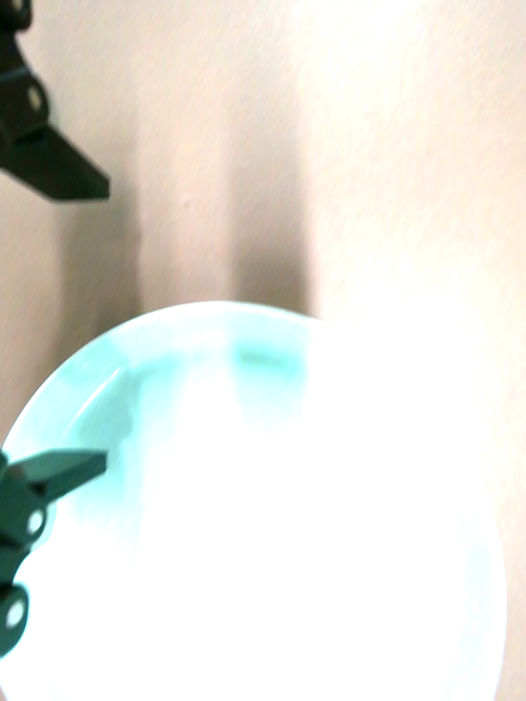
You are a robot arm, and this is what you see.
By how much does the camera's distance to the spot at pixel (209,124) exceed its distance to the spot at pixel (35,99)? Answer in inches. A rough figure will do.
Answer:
3 inches.
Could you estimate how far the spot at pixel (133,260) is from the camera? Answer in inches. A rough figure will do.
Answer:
7 inches.
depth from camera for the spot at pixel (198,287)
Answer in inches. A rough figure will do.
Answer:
7 inches.
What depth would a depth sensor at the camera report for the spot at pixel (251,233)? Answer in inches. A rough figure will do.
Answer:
7 inches.
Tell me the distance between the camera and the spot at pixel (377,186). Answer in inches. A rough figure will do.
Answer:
6 inches.
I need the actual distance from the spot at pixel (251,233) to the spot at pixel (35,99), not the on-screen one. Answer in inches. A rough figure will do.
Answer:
3 inches.
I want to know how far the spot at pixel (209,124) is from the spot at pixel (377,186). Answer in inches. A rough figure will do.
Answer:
3 inches.
